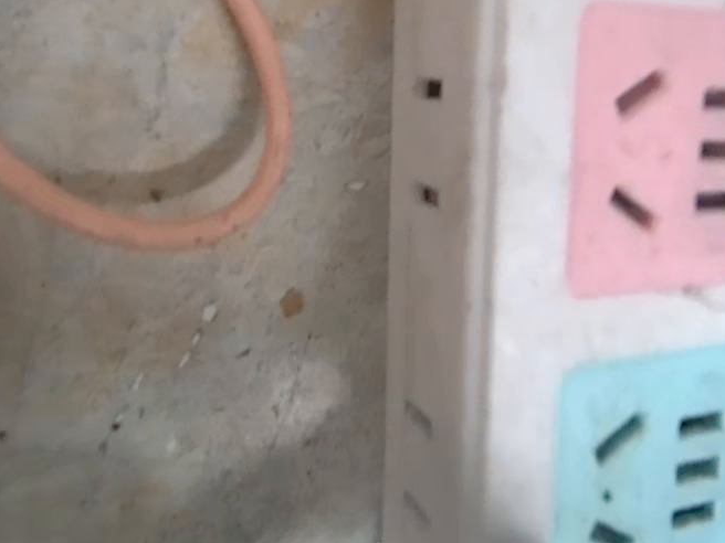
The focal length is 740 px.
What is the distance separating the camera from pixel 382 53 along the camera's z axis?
10.8cm

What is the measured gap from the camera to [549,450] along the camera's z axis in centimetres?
9.6

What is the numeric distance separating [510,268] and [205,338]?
4.6 centimetres

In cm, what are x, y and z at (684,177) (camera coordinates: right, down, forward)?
(4.2, -1.2, 9.4)

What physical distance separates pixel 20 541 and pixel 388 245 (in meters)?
0.064

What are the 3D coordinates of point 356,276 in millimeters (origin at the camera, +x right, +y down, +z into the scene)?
(-1, 0, 115)

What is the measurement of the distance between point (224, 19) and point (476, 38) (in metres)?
0.037

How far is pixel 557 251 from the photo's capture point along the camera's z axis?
0.090 metres

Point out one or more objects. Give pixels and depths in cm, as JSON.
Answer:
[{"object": "floor", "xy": [49, 519], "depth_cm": 10.8}]

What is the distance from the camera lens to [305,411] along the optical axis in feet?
0.385

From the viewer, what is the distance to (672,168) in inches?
3.68

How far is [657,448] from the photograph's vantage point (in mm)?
103

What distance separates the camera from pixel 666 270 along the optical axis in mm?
97

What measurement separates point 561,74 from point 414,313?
3.7cm

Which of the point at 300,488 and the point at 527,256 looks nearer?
the point at 527,256

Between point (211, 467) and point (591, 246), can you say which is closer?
point (591, 246)

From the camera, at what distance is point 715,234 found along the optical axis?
0.099 m
